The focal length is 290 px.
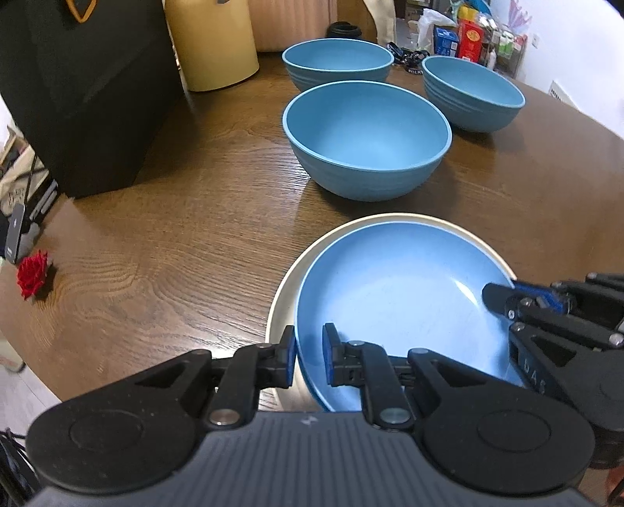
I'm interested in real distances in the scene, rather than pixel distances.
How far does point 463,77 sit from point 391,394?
456 mm

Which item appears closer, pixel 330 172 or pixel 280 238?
pixel 330 172

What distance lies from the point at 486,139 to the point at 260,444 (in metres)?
0.418

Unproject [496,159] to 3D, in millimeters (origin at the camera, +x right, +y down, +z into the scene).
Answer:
(234, -129, 297)

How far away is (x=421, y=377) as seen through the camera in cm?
7.6

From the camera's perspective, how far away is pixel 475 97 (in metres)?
0.248

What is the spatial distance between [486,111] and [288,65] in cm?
24.4

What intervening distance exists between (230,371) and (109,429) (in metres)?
0.039

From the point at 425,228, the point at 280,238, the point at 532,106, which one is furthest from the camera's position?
the point at 532,106

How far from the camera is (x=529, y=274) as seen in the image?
0.218 metres

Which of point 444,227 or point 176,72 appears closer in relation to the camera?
point 444,227

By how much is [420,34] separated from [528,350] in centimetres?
235.5

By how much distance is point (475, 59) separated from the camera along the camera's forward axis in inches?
50.18

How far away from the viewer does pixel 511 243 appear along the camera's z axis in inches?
9.28

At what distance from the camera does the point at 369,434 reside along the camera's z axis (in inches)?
1.99

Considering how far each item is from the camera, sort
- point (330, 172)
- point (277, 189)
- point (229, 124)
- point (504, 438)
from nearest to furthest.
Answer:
1. point (504, 438)
2. point (330, 172)
3. point (277, 189)
4. point (229, 124)

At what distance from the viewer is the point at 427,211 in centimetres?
25.8

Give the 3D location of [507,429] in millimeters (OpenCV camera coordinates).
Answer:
(42, 36, 43)

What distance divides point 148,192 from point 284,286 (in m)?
0.221

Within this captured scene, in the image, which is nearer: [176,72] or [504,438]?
[504,438]

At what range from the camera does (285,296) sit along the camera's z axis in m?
0.198

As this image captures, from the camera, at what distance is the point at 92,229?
27.6 centimetres

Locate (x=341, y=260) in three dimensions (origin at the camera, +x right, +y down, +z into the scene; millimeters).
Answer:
(19, -1, 180)
